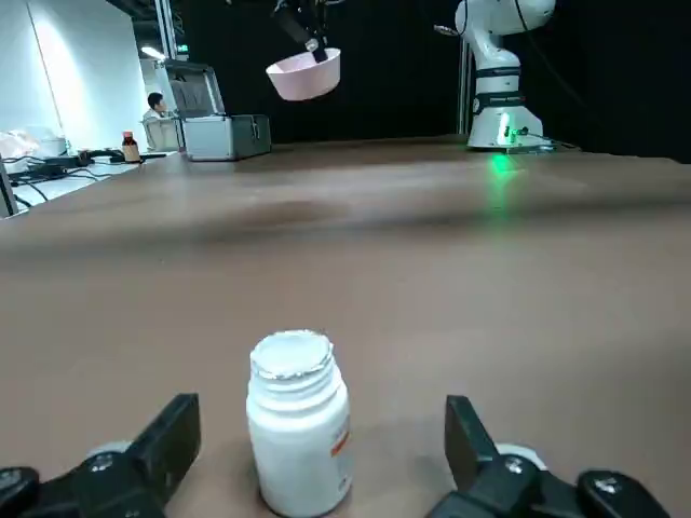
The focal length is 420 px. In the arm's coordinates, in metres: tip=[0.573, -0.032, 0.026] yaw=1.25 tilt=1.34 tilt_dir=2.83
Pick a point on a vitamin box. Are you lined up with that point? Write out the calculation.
Vitamin box: at (299, 419)
Where the gripper would land if lowered straight down: (325, 400)
Offset right in the image ≈ -0.005 m
Offset up in the image ≈ -0.025 m
Image right, in the arm's axes = (cos(yaw), sin(yaw)) = (cos(1.25), sin(1.25)) = (0.315, 0.949)
Image up, in the arm's axes = (-sin(yaw), cos(yaw)) = (-0.949, 0.315)
Move = offset right × image right + offset up × image up = -0.005 × (0.315, 0.949) + (-0.025) × (-0.949, 0.315) = (0.022, -0.013) m
New position = tip + move = (0.573, -0.032) + (0.022, -0.013) = (0.595, -0.045) m
Length of the move = √(0.022² + (-0.013)²) = 0.026 m
Lined up (within 0.02 m)? 0.026 ≥ 0.02, so no
